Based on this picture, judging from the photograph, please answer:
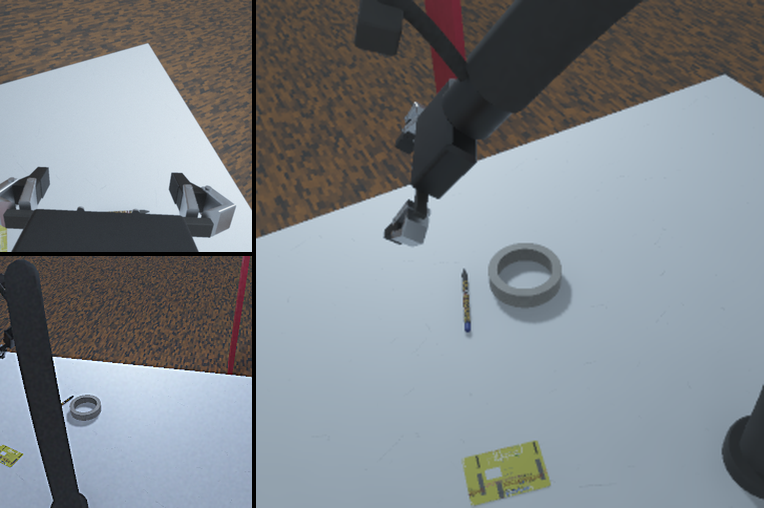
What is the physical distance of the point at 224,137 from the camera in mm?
1454

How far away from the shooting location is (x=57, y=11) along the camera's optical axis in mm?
1492

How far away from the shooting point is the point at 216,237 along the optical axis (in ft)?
1.414

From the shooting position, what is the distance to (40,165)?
39.0 centimetres

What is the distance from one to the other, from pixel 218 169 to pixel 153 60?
33.4 cm

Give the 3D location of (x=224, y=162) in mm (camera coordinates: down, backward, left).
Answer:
(250, -1382, -668)

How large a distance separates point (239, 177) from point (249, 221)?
3.401 feet

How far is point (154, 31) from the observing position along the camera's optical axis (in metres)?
1.657

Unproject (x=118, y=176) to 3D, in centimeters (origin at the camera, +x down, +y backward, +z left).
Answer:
(11.1, -42.3, 1.7)

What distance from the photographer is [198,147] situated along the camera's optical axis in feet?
1.630

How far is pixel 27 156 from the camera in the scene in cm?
39.0

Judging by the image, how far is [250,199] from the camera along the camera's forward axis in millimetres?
1334

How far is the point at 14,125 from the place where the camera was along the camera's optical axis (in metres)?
0.404

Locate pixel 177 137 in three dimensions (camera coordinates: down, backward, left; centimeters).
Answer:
(2.8, -49.2, -12.6)
